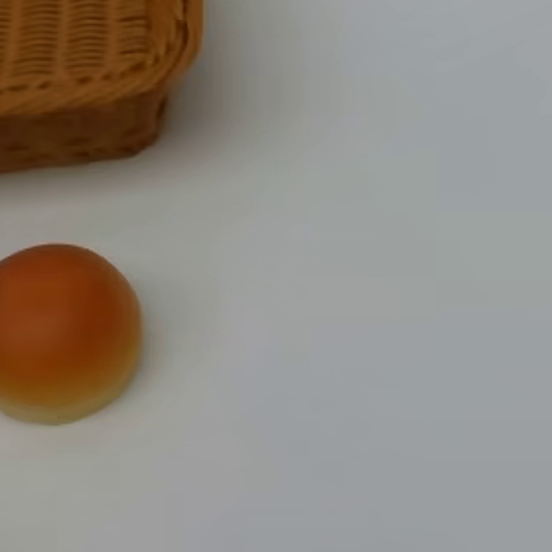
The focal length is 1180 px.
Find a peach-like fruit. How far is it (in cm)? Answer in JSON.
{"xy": [50, 332], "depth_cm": 42.2}
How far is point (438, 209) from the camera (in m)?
0.51
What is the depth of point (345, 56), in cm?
57.9
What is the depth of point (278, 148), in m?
0.54
